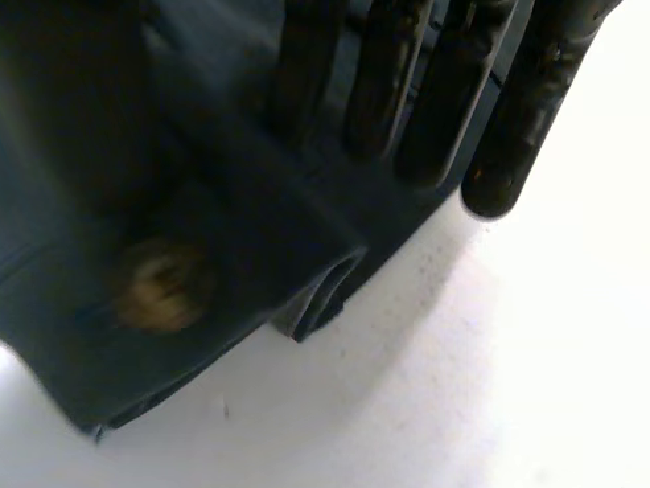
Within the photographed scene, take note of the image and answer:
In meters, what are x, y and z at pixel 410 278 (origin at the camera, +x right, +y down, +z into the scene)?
(0.028, 0.011, 0.173)

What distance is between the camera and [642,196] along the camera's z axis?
0.249 meters

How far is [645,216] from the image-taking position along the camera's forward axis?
240 mm

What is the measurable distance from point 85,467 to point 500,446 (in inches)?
4.26

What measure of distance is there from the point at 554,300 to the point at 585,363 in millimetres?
23

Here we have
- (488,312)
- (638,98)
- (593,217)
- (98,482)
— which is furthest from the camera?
(638,98)

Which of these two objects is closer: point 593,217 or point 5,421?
point 5,421

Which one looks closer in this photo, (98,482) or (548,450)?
(98,482)

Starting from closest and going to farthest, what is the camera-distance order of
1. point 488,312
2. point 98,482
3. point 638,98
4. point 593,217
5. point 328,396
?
point 98,482 → point 328,396 → point 488,312 → point 593,217 → point 638,98

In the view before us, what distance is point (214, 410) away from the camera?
130mm

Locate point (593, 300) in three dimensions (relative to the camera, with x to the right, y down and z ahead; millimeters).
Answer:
(101, 21, 196)

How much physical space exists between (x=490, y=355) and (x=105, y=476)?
0.114 metres

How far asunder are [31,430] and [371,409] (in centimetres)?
8.2

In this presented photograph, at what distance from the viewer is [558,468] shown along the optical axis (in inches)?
5.99

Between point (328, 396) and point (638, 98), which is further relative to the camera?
point (638, 98)

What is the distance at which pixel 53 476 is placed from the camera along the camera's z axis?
4.42 inches

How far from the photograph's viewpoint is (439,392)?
0.502 ft

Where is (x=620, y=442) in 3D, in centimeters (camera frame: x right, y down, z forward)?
(9.2, 6.2, 16.4)

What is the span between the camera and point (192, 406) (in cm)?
12.9

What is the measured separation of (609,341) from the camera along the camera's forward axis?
0.614ft

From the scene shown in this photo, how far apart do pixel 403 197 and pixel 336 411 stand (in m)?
0.080

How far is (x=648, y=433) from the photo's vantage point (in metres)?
0.170
